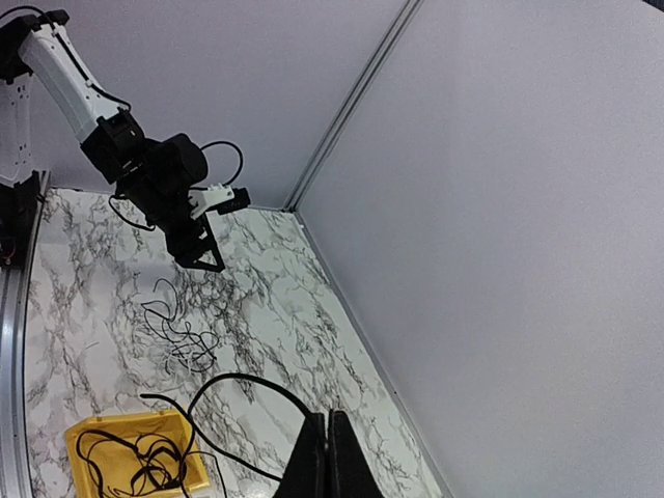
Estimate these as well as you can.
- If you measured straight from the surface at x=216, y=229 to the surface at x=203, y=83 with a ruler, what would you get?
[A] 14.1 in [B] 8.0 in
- A
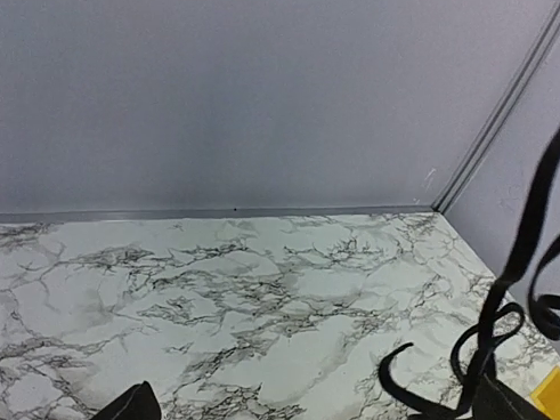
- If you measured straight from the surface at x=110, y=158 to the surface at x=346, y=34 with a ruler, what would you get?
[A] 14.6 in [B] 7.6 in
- A
